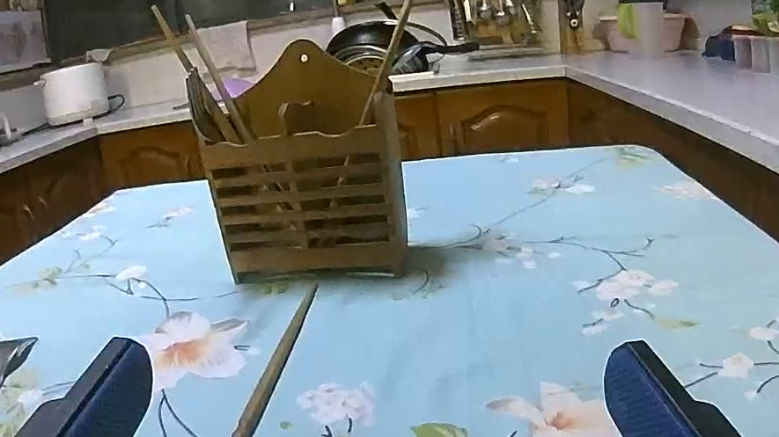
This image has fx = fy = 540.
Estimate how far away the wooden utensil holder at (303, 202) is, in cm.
44.7
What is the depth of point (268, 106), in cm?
45.3
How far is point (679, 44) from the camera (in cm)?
157.6
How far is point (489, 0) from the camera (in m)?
1.667
